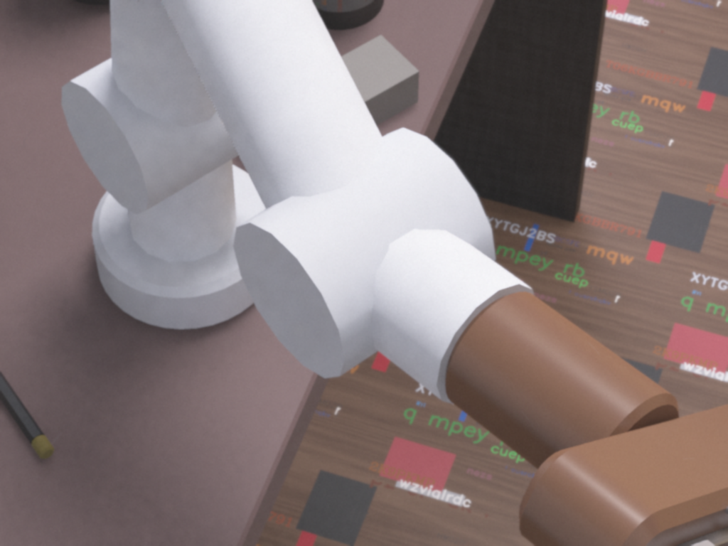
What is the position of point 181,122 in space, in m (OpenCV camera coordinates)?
(-0.085, -0.070, 0.952)

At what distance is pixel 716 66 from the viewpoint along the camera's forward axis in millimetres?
2017

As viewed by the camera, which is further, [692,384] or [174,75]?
[692,384]

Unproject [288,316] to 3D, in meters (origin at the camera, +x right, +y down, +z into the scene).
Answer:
(-0.031, 0.018, 0.820)

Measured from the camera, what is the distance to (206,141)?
3.165 feet

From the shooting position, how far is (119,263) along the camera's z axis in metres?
1.04

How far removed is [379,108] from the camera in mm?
1133

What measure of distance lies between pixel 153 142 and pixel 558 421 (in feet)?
0.95

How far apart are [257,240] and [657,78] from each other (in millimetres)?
1262

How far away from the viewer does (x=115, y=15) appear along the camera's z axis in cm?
90.6

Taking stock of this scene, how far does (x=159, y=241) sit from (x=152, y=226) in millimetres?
11

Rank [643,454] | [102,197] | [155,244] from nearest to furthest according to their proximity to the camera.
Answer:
[643,454] < [155,244] < [102,197]

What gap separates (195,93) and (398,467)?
2.771 feet

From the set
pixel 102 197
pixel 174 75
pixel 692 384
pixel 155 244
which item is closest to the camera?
pixel 174 75

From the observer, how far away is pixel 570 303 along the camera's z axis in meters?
1.84

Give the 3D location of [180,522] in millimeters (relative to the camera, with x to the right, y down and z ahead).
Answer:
(-89, 121, 988)

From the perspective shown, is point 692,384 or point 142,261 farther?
point 692,384

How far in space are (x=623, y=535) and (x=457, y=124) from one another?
3.928 ft

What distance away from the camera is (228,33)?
2.665 ft

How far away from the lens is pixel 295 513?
1708 millimetres

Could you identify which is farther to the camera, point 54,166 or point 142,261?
point 54,166

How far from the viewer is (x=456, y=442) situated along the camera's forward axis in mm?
1751

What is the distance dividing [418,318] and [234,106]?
0.12m
